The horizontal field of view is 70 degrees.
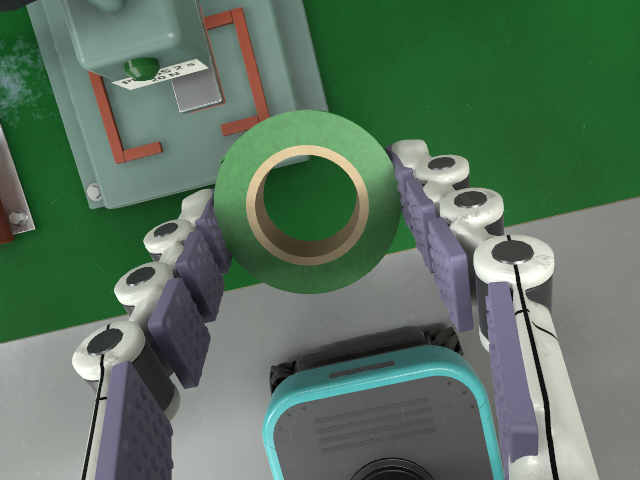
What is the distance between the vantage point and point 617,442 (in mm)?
1150

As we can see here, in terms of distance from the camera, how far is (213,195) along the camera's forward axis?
156mm

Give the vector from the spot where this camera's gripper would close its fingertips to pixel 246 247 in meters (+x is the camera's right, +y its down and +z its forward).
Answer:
(-0.022, 0.010, 0.005)

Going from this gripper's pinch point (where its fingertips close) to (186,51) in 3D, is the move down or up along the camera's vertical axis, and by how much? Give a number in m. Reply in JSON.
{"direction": "up", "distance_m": 0.071}

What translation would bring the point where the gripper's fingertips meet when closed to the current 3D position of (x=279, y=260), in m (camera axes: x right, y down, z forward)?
(-0.010, 0.015, 0.006)

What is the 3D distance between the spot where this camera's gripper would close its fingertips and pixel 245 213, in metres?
0.02

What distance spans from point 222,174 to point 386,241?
0.192 feet

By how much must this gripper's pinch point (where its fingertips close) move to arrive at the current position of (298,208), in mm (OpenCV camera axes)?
(-13, -17, 203)

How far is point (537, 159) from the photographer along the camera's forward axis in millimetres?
337

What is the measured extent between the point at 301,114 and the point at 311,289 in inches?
2.32

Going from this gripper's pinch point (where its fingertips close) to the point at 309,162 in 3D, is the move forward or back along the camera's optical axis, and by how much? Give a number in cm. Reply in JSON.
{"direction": "forward", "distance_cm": 19.7}

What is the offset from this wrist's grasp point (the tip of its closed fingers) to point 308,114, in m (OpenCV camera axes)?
(0.000, -0.032, -0.008)

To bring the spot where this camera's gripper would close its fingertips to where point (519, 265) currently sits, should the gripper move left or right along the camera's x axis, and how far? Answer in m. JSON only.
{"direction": "right", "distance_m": 0.042}

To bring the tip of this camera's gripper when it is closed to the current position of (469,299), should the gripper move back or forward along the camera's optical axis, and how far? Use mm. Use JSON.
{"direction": "back", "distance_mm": 49}

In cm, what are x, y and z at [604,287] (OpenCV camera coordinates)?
(68.7, 11.5, 109.4)

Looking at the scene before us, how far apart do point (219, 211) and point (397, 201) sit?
5.9 cm

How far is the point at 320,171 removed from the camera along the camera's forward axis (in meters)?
0.35

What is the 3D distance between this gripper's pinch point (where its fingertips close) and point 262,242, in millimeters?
19

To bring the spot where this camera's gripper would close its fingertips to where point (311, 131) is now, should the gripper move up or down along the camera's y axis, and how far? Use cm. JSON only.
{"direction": "up", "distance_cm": 2.7}

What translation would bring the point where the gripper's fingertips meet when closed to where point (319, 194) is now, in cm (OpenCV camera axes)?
(0.3, -2.8, 20.0)
